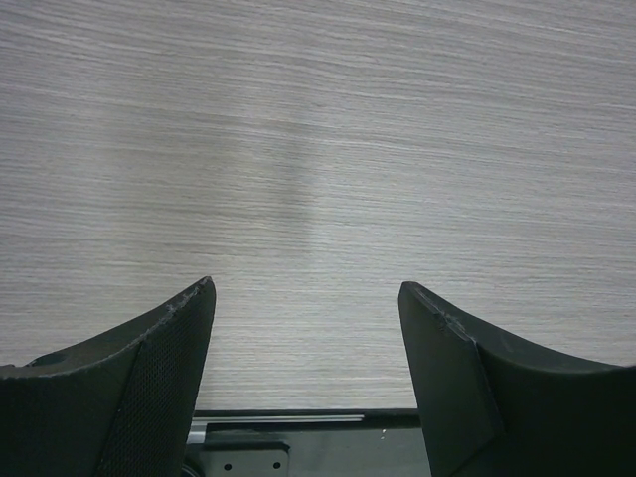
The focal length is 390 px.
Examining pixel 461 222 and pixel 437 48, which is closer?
pixel 437 48

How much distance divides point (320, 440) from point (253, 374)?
87 millimetres

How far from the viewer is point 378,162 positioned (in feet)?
0.99

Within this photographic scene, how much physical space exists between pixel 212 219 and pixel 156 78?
0.340 ft

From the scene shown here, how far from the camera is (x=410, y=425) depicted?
0.35m

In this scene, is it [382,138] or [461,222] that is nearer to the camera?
[382,138]

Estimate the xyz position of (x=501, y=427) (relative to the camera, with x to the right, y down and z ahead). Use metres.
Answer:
(0.034, 0.035, 0.072)

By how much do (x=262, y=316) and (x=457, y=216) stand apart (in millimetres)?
178

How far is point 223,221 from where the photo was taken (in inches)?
11.42

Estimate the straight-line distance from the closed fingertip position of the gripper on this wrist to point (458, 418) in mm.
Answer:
72

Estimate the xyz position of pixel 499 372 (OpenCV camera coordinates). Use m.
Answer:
(0.034, 0.025, 0.073)

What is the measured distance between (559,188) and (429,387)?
0.29 m

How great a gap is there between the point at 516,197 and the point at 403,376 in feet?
0.59

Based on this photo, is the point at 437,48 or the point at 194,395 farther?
the point at 437,48

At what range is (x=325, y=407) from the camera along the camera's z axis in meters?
0.33

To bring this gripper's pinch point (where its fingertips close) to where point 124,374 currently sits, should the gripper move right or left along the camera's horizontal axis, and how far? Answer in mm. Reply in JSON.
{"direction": "left", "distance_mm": 35}

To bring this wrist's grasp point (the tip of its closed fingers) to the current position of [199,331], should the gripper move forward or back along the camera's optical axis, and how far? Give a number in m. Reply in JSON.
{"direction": "back", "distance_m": 0.022}

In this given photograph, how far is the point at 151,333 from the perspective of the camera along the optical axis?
0.09 m

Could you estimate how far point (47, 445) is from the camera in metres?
0.06

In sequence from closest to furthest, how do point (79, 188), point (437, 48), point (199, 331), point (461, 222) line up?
point (199, 331) < point (79, 188) < point (437, 48) < point (461, 222)

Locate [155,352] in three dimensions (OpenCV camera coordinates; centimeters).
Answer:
(-3.9, 2.6, 9.2)

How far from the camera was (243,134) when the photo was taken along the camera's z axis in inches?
11.09

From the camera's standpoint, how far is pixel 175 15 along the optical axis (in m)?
0.26

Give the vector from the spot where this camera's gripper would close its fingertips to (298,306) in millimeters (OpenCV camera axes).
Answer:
(-13, 34, 162)

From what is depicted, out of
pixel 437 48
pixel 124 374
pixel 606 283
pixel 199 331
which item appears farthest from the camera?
pixel 606 283

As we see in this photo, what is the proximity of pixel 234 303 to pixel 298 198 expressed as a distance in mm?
95

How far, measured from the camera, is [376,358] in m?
0.33
